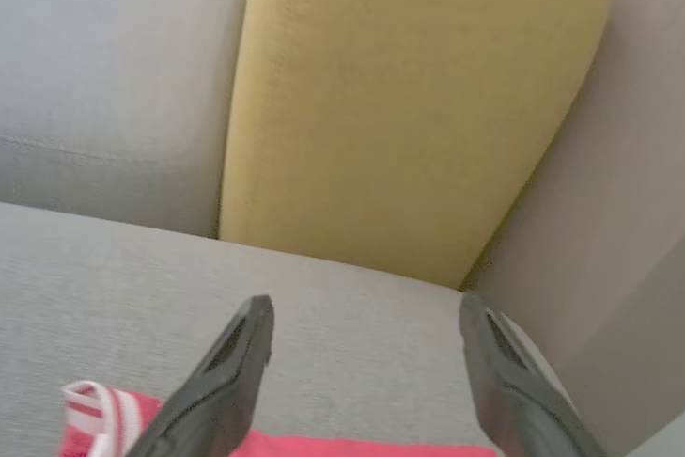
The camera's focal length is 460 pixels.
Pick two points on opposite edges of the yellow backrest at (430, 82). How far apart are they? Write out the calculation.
Actual span: about 31.2 cm
Endpoints: (238, 62), (573, 97)
Span in the image = sqrt((573 - 238)^2 + (97 - 62)^2) = 337 px
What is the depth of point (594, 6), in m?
0.396
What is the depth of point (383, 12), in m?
0.357
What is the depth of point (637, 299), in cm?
40.1
